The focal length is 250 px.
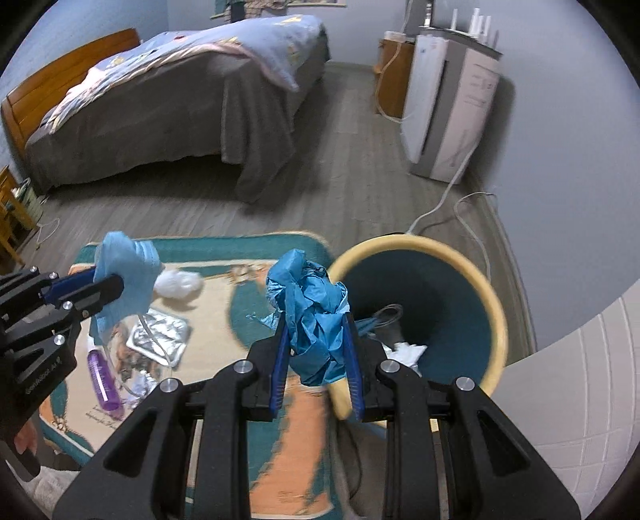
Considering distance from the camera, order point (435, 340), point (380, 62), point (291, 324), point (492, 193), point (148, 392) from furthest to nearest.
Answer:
point (380, 62)
point (492, 193)
point (435, 340)
point (148, 392)
point (291, 324)

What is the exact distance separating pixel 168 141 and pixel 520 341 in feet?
4.010

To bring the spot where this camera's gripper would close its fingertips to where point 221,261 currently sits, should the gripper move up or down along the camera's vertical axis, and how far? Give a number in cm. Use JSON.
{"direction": "up", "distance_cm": 3.7}

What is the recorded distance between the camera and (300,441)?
206 millimetres

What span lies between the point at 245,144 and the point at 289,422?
671 mm

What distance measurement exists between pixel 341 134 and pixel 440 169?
0.494m

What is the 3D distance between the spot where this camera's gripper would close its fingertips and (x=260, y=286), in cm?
19.9

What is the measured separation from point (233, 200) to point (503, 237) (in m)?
0.889

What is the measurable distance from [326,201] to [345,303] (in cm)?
67.7

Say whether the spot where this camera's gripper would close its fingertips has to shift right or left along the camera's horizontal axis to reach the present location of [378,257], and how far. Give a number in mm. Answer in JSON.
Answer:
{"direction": "right", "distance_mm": 83}

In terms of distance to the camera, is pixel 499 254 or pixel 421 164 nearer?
pixel 499 254

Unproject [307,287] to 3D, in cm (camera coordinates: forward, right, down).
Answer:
(12.2, -0.5, 1.3)

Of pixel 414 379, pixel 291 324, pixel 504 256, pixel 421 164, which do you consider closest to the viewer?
pixel 414 379

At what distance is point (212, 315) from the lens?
293 millimetres

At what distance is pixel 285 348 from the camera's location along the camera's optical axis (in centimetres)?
9.4

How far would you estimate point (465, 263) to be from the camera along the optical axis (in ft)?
1.024

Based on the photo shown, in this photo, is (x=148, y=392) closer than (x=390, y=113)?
Yes

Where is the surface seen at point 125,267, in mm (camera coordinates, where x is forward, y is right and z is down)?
(126, -125, 4)

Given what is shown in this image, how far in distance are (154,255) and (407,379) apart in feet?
0.541

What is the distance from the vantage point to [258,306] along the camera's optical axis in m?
0.298

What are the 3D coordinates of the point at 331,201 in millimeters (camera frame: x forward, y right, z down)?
(768, 46, -194)

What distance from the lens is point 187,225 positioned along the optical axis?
69.8cm

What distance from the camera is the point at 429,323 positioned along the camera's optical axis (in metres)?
0.407

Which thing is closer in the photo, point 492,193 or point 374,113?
point 492,193

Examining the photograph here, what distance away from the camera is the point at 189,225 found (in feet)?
2.290

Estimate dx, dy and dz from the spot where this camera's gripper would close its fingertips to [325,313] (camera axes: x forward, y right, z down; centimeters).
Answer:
(-1.4, 0.3, -1.2)
